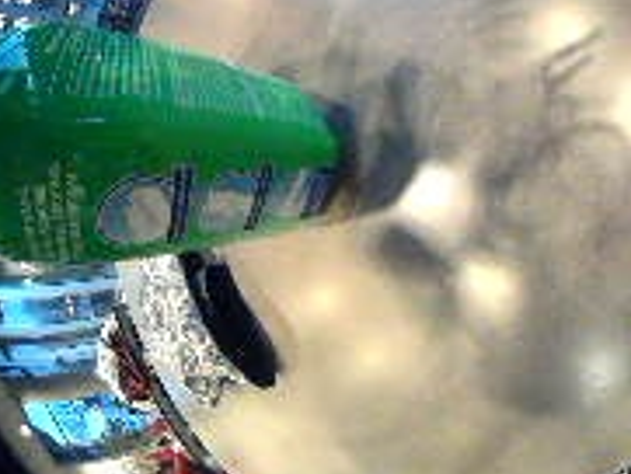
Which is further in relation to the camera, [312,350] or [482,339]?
[312,350]

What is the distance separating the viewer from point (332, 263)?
14.5cm

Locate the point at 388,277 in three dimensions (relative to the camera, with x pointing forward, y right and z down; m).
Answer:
(0.123, 0.033, 0.020)

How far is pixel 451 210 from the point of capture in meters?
0.097

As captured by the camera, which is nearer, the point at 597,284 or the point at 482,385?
the point at 597,284

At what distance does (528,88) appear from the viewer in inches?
2.55

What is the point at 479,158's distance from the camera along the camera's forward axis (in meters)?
0.084

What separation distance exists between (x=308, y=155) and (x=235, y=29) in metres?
0.177

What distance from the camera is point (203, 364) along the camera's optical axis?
0.190 metres

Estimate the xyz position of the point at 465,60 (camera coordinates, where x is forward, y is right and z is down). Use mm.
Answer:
(78, 59, -70)

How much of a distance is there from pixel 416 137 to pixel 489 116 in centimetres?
3.3

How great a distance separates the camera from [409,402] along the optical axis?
0.431 feet

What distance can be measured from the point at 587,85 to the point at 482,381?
136 millimetres

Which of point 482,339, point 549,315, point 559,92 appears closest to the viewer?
point 559,92

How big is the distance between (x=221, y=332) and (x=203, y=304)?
0.024 m

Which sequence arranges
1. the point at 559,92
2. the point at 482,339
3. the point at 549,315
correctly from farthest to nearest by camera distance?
the point at 482,339 → the point at 549,315 → the point at 559,92

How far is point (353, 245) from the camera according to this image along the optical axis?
5.23 inches

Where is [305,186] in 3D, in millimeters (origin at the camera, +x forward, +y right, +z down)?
(108, -5, -20)

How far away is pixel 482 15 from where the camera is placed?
0.067 metres

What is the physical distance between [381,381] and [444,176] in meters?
0.117

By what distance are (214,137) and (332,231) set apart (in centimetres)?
8.3

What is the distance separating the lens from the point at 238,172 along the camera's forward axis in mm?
81

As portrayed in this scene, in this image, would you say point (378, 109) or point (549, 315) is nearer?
point (549, 315)
